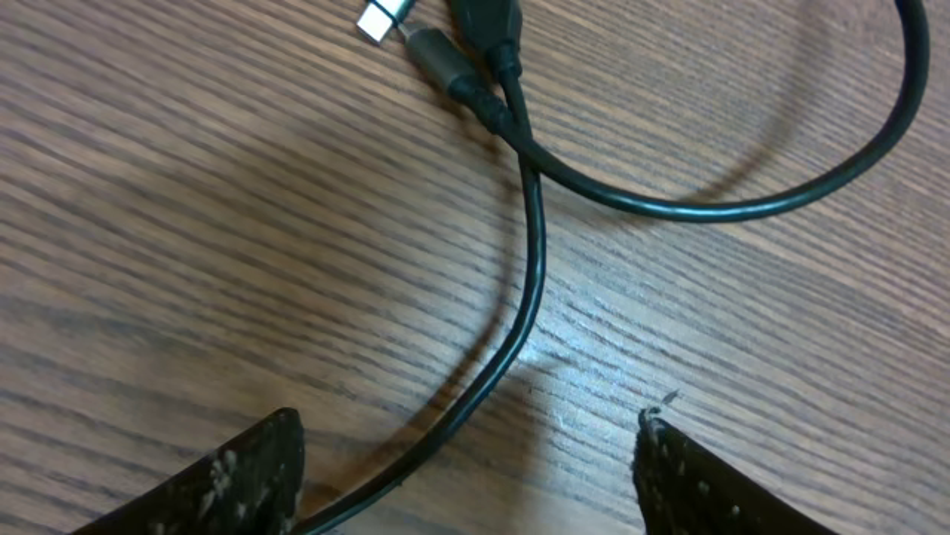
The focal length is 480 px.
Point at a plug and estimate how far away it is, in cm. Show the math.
Pixel: (483, 27)
Edge pixels: (465, 40), (520, 40)
Apparent size = 520 - 465 = 55 px
Physical size ≈ 1.5 cm
Distance = focal length · physical size / apparent size = 480 · 1.5 / 55 = 13.1 cm
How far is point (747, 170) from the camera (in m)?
0.148
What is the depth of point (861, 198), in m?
0.153
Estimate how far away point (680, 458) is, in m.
0.077
